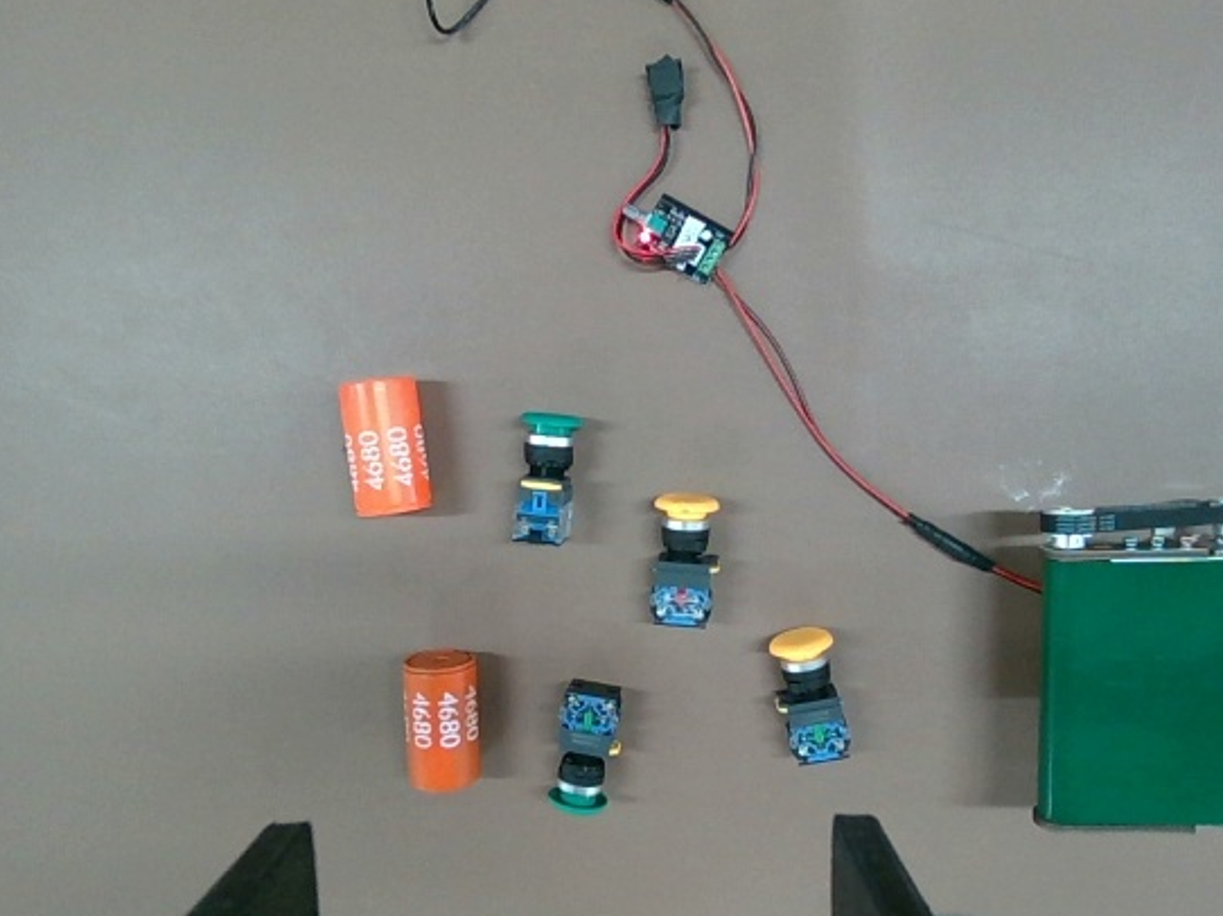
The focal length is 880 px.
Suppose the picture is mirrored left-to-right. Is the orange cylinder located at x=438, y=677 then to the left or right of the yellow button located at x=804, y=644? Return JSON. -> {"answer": "right"}
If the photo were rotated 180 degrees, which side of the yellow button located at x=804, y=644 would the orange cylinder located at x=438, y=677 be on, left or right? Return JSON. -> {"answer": "right"}
